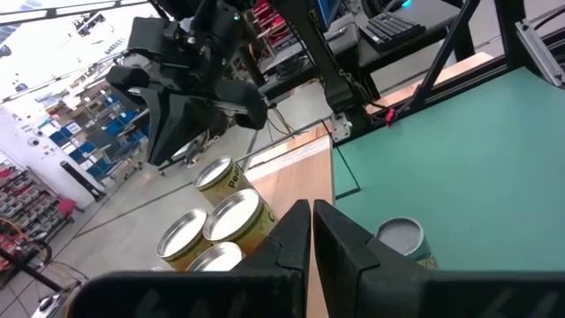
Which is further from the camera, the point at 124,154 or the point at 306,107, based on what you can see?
the point at 124,154

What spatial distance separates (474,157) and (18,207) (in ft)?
20.635

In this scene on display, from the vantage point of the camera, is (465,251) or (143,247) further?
(143,247)

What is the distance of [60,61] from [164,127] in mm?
5955

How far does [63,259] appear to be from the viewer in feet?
12.758

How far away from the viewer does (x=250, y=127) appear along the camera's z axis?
31.6cm

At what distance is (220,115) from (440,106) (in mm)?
563

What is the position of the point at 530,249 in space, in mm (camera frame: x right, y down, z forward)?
(299, 107, 345)

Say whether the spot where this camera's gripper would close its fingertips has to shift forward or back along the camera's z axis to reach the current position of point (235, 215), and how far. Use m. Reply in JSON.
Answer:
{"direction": "forward", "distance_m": 0.172}

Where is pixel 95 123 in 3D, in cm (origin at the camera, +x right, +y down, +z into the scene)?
(-342.7, -69.5, 513.1)

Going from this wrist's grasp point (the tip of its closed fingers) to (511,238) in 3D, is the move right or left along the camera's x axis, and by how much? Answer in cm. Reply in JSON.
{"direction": "right", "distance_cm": 28.3}

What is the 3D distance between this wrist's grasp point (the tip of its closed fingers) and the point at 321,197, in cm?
29.0

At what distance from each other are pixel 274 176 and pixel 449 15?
0.859 metres

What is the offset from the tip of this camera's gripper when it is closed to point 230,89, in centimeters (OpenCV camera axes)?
(-6.3, -8.9, 16.8)

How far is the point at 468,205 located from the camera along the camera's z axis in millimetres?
436

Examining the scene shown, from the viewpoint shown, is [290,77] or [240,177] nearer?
[240,177]

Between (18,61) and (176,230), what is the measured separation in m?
6.037

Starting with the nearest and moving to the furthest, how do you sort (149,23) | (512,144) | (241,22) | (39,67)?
1. (149,23)
2. (241,22)
3. (512,144)
4. (39,67)

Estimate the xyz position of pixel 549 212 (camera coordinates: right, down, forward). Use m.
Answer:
(0.342, 0.066, 0.366)

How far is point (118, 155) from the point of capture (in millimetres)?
5382

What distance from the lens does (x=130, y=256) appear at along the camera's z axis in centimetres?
292.0

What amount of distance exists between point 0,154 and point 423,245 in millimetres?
6341

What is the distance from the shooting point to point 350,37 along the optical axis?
3.498ft

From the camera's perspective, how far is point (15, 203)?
460.6cm

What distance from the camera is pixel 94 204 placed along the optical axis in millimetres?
5280

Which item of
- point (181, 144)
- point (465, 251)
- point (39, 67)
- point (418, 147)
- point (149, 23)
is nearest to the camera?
point (149, 23)

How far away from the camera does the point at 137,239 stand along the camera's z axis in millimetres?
3153
